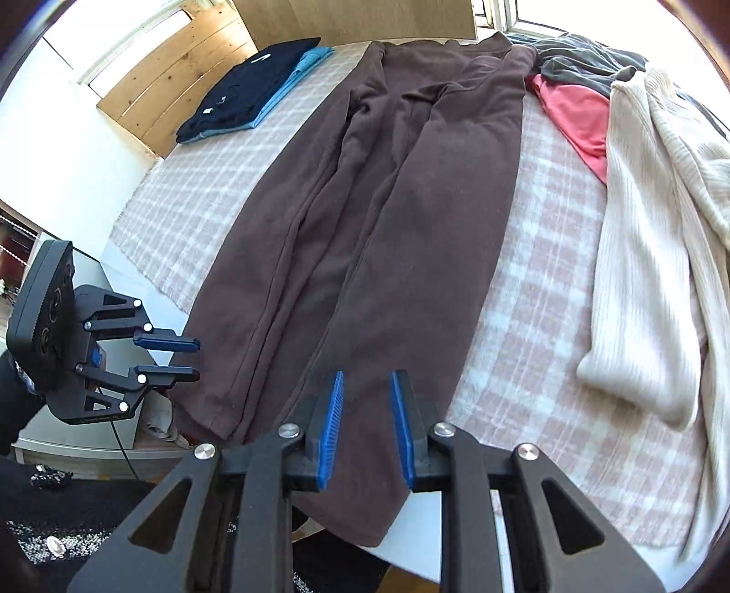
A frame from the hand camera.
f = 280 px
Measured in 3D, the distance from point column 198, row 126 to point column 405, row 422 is 53.2 centimetres.
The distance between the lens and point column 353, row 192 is 23.9 centimetres.
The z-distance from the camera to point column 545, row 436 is 14.0 centimetres.
